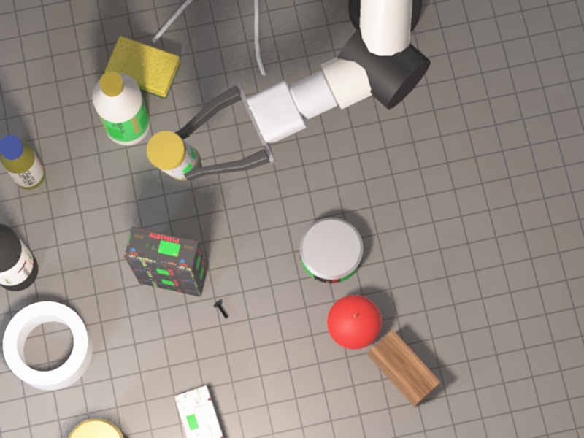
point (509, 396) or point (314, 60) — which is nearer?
point (509, 396)

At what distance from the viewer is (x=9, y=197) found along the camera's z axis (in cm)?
198.3

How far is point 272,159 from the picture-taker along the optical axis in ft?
5.76

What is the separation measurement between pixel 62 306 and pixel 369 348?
0.41 m

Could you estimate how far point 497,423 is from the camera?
1.90m

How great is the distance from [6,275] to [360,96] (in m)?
0.52

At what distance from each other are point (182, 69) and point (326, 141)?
22.9 cm

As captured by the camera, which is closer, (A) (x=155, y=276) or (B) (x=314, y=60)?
(A) (x=155, y=276)

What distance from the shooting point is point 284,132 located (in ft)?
5.74

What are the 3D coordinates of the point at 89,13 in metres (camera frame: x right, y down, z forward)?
(-0.288, -0.293, 2.050)

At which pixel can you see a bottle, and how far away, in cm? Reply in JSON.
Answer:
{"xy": [121, 108], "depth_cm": 187.7}

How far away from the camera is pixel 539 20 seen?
2038 millimetres

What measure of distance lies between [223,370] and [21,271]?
29.6 centimetres

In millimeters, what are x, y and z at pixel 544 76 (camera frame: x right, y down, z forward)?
(353, -200, 2016)

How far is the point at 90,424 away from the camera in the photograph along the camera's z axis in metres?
1.79

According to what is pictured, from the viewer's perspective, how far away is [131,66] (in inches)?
78.70

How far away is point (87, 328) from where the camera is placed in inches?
76.19
